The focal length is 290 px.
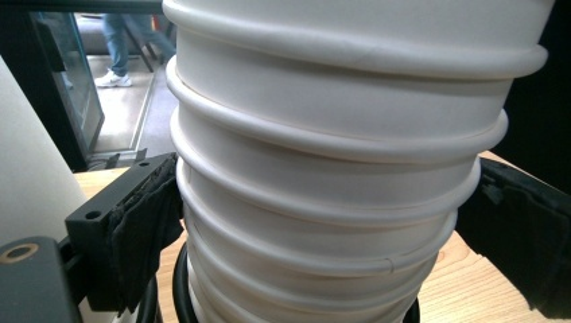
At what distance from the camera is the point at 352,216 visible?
52 millimetres

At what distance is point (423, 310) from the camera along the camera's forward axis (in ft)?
0.82

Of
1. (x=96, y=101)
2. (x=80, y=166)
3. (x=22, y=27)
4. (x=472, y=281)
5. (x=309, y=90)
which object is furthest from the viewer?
(x=96, y=101)

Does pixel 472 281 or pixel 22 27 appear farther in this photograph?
pixel 22 27

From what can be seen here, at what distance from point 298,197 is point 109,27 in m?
3.31

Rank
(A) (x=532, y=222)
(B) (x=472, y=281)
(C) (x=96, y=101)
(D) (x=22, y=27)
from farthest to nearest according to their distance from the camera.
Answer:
1. (C) (x=96, y=101)
2. (D) (x=22, y=27)
3. (B) (x=472, y=281)
4. (A) (x=532, y=222)

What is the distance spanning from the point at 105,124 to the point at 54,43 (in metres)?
0.87

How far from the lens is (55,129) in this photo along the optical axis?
1.21 metres

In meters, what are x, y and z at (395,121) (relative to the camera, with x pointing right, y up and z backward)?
(0.017, 0.006, -0.045)

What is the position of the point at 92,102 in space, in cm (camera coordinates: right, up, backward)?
(-110.3, 33.6, -165.7)

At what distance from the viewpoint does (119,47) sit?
9.026 feet

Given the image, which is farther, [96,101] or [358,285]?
[96,101]

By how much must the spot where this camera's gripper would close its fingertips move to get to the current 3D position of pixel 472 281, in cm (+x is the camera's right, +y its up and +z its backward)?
(16.9, -10.8, -16.4)

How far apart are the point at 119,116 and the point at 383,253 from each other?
2.34 meters

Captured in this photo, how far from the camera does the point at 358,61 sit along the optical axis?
0.133 feet

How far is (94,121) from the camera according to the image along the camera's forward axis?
1653 millimetres

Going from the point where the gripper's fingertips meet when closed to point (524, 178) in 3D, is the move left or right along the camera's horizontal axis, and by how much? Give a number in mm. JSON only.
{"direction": "right", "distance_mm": 53}

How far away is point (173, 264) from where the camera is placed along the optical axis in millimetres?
281

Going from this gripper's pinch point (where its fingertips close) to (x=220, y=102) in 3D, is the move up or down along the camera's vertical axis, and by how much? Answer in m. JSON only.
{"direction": "up", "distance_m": 0.018}

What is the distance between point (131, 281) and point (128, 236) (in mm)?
12

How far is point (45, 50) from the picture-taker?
1078mm

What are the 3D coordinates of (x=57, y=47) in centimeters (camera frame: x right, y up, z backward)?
(-91.3, 45.7, -116.1)

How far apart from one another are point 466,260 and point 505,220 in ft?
0.89

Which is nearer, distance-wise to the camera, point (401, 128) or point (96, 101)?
point (401, 128)

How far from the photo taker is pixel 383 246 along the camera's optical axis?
0.06 metres

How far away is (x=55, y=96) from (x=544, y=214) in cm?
149.1

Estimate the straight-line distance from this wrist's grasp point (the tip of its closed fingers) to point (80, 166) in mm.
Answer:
1572
